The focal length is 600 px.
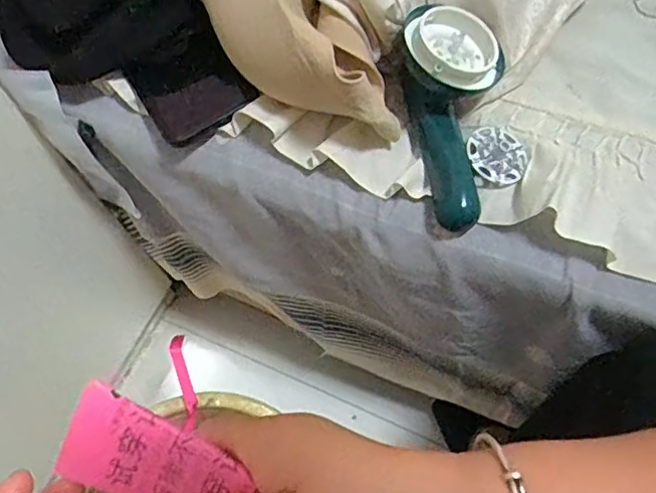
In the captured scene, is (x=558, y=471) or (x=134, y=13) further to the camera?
(x=134, y=13)

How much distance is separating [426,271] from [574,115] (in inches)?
6.35

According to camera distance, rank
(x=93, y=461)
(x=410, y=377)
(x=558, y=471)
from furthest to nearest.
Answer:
1. (x=410, y=377)
2. (x=93, y=461)
3. (x=558, y=471)

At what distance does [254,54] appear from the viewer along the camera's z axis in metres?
0.418

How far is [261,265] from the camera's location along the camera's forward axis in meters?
0.565

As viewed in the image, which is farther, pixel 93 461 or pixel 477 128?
pixel 477 128

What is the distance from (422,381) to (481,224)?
0.310 metres

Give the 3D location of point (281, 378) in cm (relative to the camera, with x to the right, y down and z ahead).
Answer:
(-6.0, 17.5, 79.4)

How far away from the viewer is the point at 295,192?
445mm

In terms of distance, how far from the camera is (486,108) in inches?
17.57

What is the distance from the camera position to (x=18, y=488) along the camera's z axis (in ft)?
0.953

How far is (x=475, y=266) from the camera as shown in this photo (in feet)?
1.345

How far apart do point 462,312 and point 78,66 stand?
1.173ft

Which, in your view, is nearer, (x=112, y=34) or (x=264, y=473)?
(x=264, y=473)

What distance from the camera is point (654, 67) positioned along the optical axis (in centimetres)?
46.2

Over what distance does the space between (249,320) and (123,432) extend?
56.6cm

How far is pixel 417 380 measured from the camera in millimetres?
670

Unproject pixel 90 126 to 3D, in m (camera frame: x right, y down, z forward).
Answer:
(-0.192, -0.098, 0.496)

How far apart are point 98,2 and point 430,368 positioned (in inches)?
17.89

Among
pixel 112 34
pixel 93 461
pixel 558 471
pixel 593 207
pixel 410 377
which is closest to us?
pixel 558 471

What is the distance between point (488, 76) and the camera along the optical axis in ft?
1.358

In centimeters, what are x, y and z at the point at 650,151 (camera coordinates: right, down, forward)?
(23.8, -7.0, 42.6)

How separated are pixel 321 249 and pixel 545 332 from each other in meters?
0.190
